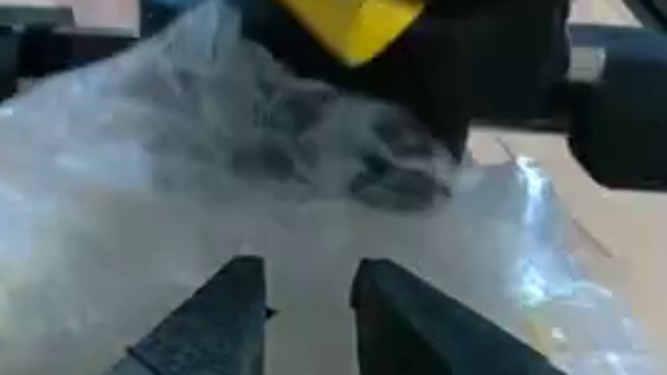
### Say whether point 433,146 is located less than 3.5 inches from the camera that shot this. Return a boolean.
False

### How long would a straight line from point 655,43 to point 241,346 be?
The distance is about 5.2 inches.

### Is point 6,51 nearer the camera than point 440,353, or is it the reverse?
Looks like point 440,353.

### Is point 655,43 or is point 241,346 the farther one from the camera?
Point 655,43.

### Please report the distance between the lens and point 201,356.
2.9 inches or so.

### Not the pixel distance, the real one: how far is point 183,341 from point 433,146?
About 2.6 inches apart.

